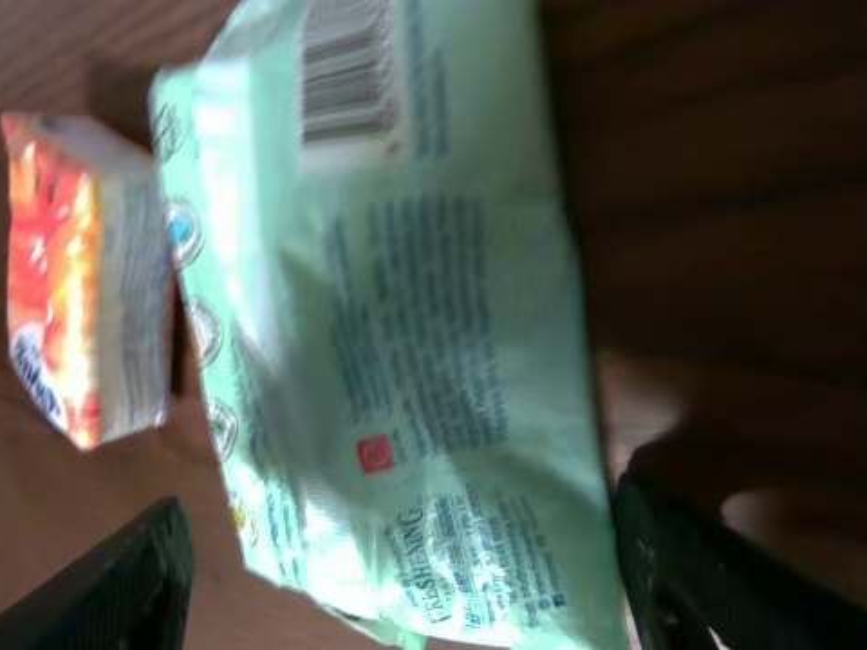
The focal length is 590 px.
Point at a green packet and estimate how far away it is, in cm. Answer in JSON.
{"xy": [380, 264], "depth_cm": 8.6}
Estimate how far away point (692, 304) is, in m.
0.084
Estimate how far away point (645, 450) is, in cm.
9.2
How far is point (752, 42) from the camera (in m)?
0.074
